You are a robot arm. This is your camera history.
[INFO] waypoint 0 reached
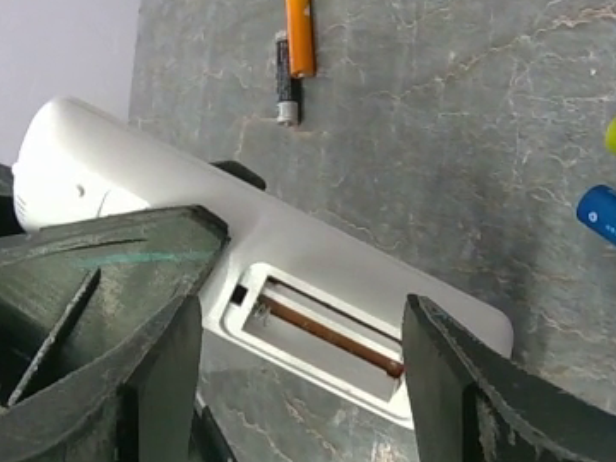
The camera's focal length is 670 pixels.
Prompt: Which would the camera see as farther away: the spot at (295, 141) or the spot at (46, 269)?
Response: the spot at (295, 141)

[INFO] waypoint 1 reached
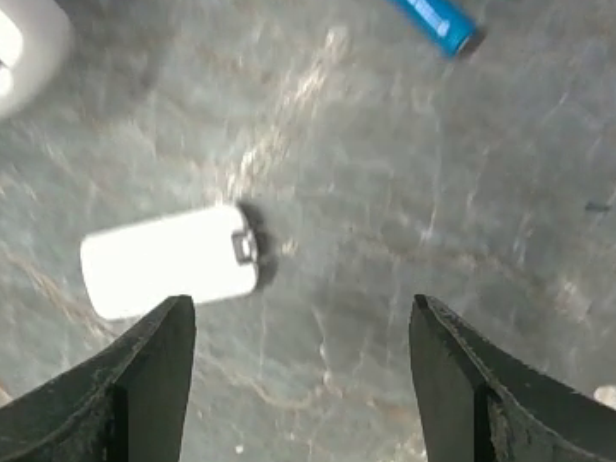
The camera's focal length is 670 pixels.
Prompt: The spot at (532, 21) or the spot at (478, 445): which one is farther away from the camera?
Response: the spot at (532, 21)

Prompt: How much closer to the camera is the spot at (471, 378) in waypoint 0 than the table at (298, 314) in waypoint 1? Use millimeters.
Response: 105 mm

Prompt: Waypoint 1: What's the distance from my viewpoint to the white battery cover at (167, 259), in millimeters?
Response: 204 mm

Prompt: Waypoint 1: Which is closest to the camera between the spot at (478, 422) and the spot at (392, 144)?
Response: the spot at (478, 422)

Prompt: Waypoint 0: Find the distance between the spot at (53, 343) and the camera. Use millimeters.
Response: 177 mm

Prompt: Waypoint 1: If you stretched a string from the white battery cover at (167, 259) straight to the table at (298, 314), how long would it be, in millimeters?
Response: 43 mm

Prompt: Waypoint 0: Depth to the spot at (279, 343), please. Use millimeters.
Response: 178 mm

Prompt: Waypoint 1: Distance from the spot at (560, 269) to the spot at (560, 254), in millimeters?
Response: 4 mm

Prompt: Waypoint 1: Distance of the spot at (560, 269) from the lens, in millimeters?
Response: 181 mm

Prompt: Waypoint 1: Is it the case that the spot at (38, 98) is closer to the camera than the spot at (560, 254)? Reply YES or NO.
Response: NO

